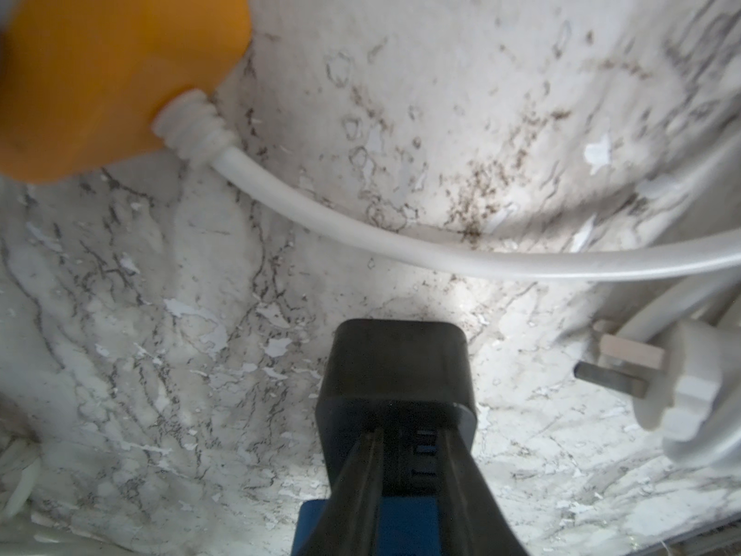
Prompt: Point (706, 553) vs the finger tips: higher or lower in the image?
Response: Lower.

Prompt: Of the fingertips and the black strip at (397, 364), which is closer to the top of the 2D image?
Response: The black strip at (397, 364).

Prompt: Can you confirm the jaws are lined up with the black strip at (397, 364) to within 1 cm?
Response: No.

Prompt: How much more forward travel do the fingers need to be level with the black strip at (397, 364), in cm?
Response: 1.2 cm.

